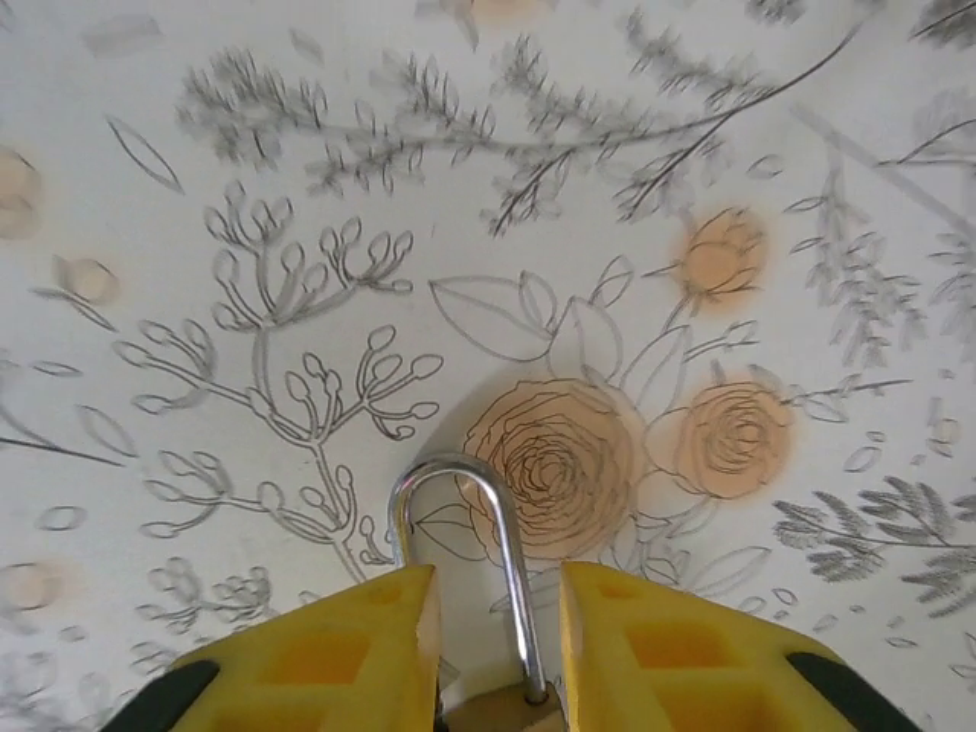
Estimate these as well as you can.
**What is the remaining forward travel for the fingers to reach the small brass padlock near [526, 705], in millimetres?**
12 mm

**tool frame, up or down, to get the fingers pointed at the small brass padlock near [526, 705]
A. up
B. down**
B.

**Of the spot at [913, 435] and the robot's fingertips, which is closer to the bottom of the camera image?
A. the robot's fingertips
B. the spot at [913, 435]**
A.

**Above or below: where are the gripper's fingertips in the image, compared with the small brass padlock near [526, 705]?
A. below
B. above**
B.

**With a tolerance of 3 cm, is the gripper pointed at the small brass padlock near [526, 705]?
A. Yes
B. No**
B.

